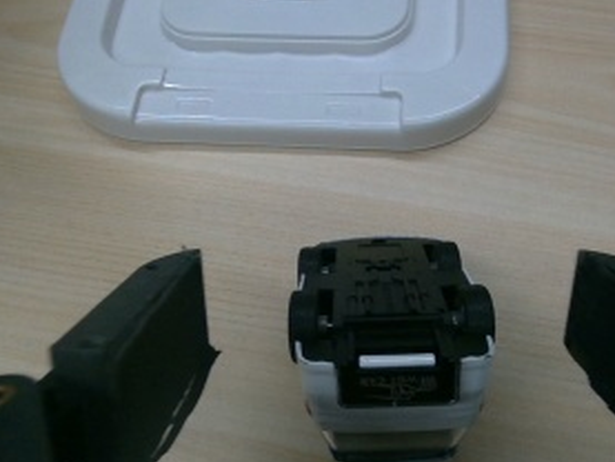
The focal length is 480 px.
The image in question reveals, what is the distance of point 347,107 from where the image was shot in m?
0.167

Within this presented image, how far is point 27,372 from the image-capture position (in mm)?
153

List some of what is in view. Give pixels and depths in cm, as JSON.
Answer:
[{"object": "overturned toy car", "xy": [389, 349], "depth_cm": 8.0}]

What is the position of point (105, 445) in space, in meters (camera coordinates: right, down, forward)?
(-0.027, 0.028, 0.065)

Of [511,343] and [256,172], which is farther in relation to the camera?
[256,172]

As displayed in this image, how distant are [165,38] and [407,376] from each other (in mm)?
166

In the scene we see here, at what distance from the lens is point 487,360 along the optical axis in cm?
7.5

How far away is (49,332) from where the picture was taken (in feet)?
0.515

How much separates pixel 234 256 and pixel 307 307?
79mm

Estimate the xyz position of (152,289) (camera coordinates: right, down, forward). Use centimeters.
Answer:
(-2.5, 1.0, 8.1)

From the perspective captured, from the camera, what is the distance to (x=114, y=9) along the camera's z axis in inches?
7.87

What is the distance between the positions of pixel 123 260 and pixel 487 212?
12.2cm

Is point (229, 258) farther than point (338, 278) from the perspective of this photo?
Yes

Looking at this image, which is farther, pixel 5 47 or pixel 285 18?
pixel 5 47

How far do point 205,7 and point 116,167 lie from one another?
0.235ft

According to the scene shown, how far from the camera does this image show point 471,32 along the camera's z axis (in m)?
0.173

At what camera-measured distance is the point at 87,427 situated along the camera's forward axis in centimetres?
6.5

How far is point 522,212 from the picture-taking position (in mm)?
156
